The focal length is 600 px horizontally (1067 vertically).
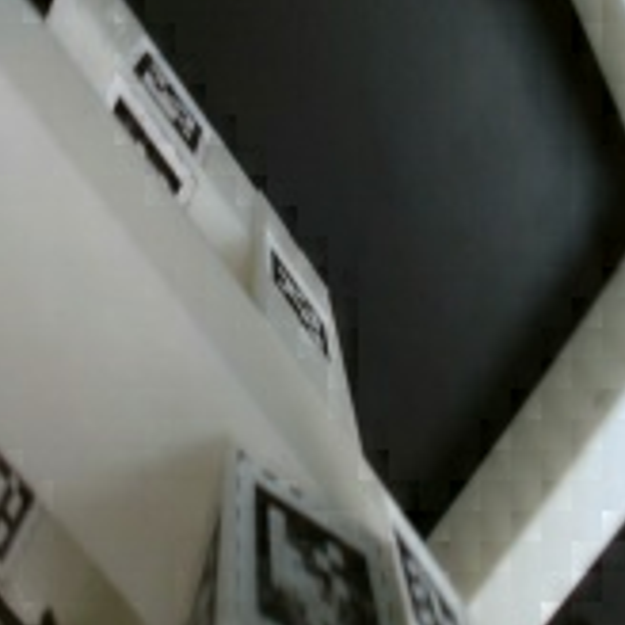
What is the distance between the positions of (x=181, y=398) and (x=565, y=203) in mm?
157

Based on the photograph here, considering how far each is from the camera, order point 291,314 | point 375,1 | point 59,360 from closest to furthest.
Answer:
1. point 59,360
2. point 291,314
3. point 375,1

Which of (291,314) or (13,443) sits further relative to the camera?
(291,314)

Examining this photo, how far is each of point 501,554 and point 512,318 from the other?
46 millimetres

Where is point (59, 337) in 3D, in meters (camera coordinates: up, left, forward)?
(-0.002, 0.036, 0.083)

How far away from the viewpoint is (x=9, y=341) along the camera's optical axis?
82mm

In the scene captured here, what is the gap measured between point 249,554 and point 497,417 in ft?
0.52

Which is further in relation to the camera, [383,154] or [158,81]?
[383,154]

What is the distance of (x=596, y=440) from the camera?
0.18 metres

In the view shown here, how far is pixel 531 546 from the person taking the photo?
187 millimetres

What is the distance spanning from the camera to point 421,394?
210 mm

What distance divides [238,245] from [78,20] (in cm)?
4.7

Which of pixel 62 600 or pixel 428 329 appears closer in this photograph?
pixel 62 600

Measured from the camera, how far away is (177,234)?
98 mm

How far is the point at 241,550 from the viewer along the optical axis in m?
0.07

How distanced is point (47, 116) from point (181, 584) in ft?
0.14

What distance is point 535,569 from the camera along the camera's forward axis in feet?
0.62

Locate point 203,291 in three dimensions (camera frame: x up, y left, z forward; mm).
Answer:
(2, 17, 94)

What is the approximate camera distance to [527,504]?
0.19 meters

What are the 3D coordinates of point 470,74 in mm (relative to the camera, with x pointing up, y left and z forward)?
(42, -49, 194)

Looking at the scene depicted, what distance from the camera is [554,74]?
0.645 feet

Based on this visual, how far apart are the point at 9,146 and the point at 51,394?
0.066 ft

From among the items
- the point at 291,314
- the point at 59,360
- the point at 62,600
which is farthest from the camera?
the point at 62,600
